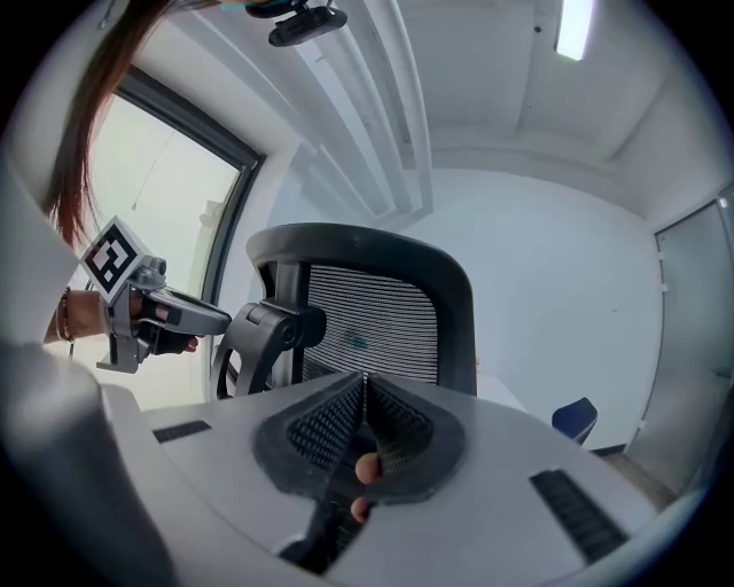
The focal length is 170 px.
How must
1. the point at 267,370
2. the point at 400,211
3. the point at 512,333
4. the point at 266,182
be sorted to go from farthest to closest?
the point at 400,211, the point at 512,333, the point at 266,182, the point at 267,370

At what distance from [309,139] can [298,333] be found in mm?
915

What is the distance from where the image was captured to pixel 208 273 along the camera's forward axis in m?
0.581

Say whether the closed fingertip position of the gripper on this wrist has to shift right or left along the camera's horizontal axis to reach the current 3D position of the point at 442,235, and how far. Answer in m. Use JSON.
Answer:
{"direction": "right", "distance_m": 0.595}

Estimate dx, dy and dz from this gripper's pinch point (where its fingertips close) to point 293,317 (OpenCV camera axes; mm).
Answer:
(-47, -35, 13)

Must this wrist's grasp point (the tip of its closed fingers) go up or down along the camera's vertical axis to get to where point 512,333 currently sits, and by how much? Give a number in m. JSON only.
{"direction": "down", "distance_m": 0.239}

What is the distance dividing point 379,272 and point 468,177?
1787mm

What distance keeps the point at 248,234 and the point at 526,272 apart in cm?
169.1

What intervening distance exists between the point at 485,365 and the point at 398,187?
1397 mm

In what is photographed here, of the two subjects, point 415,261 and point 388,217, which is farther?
point 388,217

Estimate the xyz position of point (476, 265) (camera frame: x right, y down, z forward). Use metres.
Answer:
(0.805, -0.194, 1.156)

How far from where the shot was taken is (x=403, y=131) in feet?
5.447

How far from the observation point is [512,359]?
96.0 centimetres

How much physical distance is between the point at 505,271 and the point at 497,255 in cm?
13.4

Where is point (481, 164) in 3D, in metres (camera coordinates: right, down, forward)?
(1.067, -1.199, 1.242)

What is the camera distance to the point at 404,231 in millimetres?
1392

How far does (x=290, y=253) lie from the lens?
0.401 feet

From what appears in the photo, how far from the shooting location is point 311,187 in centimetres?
85.3

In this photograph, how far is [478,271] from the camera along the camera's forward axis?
1144 mm

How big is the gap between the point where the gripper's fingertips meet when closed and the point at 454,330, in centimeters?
7.7

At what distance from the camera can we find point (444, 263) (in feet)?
0.344

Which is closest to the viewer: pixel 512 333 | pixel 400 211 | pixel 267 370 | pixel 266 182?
pixel 267 370

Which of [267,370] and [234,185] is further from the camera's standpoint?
[234,185]

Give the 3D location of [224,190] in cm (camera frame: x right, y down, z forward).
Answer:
(-67.3, -47.3, 60.5)

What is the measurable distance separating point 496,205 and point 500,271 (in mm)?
565

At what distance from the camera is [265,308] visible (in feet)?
0.402

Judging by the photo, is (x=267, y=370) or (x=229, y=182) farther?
(x=229, y=182)
